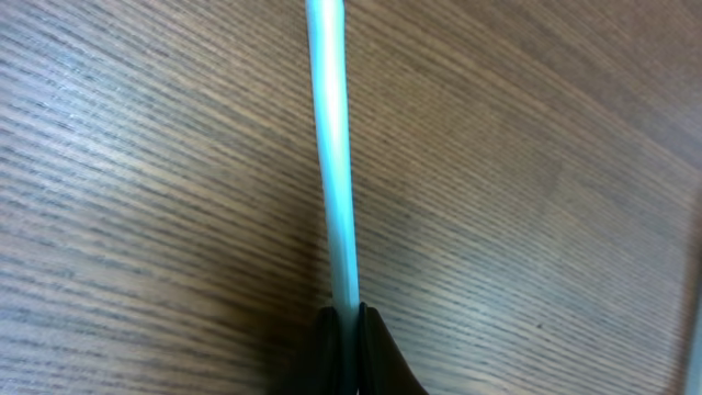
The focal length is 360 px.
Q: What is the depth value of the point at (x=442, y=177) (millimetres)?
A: 122 millimetres
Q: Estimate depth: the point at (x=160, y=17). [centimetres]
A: 9 centimetres
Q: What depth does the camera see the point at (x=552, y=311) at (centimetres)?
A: 14 centimetres
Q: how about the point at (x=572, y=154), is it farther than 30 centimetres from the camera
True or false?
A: False
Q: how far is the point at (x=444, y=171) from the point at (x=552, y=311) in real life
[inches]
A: 3 inches
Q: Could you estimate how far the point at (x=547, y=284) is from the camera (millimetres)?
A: 142 millimetres
